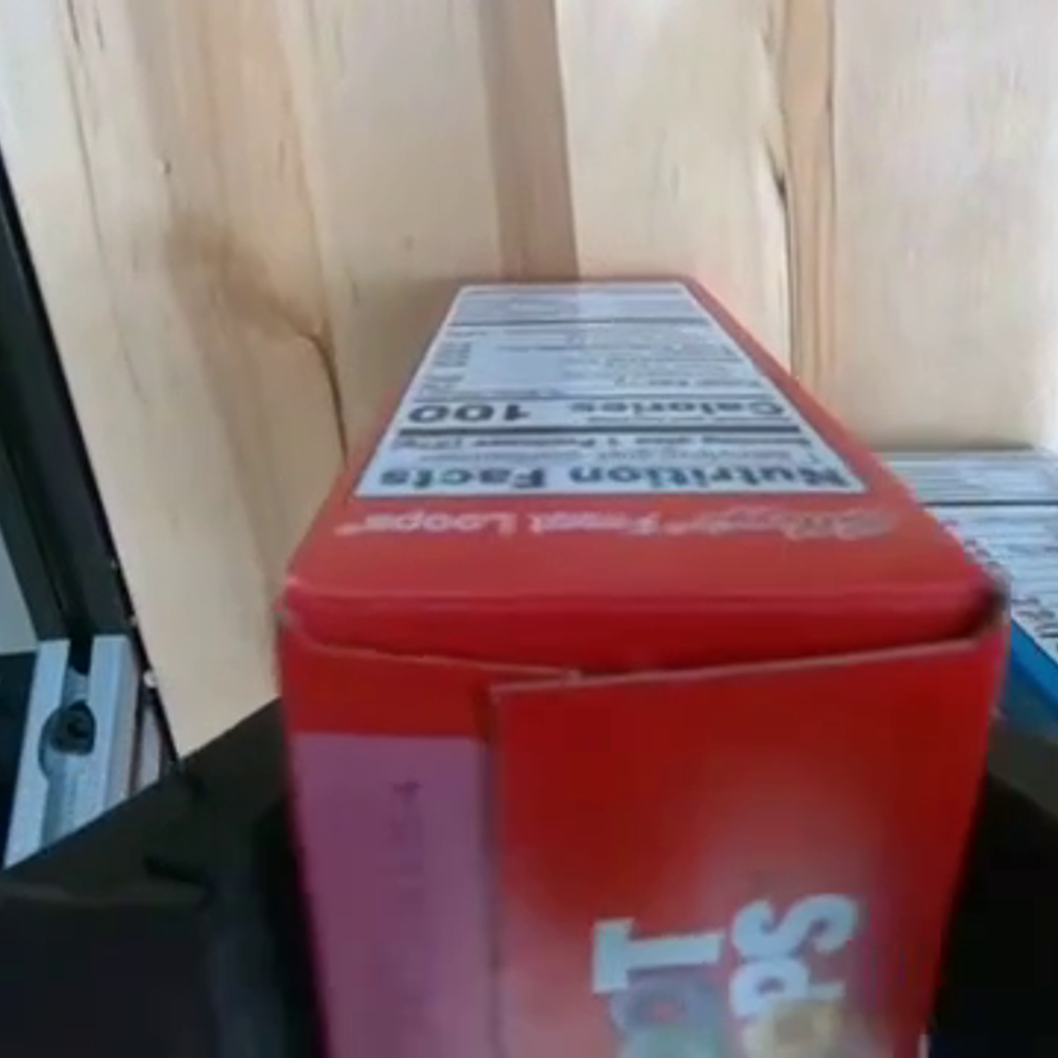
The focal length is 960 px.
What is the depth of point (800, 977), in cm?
6.3
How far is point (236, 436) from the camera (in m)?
0.177
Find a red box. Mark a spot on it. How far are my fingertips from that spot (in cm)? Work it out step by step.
Where the fingertips would meet: pixel (628, 691), depth ~ 10.9 cm
Red box: pixel (645, 636), depth ~ 5.3 cm
Ahead = object depth - fingertip depth = 5.3 - 10.9 = -5.6 cm
Right of the fingertips ~ -0.4 cm
Down from the fingertips ~ -1.3 cm
Total distance = sqrt(ahead**2 + right**2 + down**2) = sqrt((-5.6)**2 + (-0.4)**2 + (-1.3)**2) = 5.8 cm
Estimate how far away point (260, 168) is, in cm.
15.9
